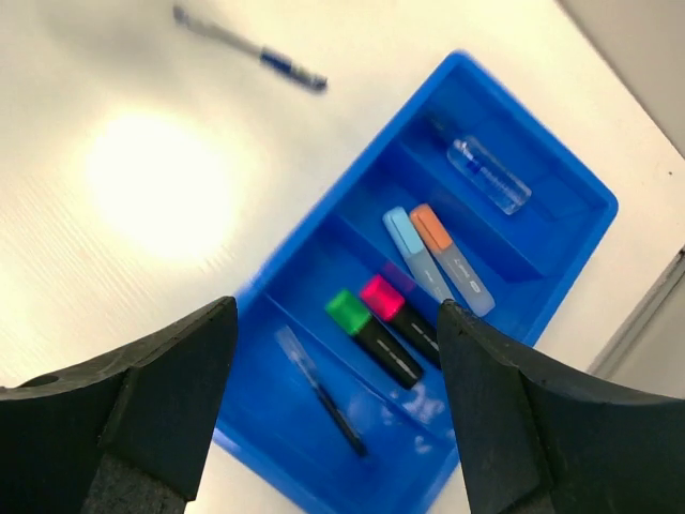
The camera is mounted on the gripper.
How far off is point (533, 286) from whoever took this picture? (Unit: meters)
0.370 meters

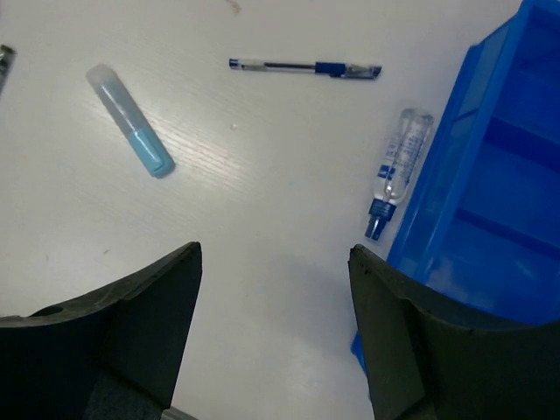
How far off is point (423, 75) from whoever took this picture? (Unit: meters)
0.345 meters

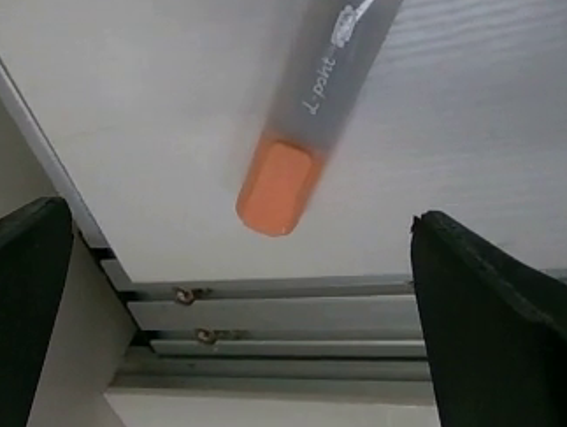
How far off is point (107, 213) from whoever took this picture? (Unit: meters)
0.286 meters

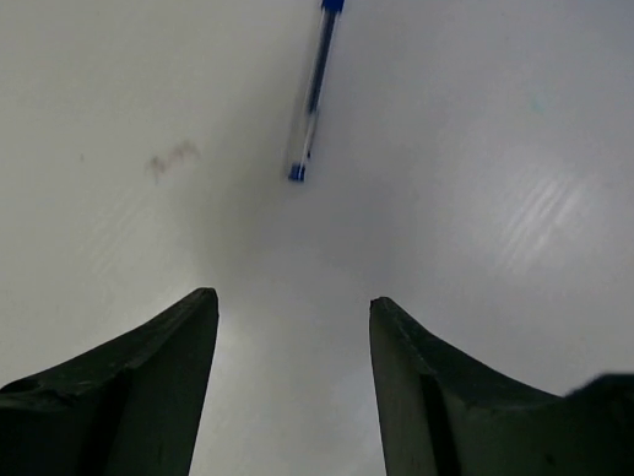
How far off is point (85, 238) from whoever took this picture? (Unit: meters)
0.231 meters

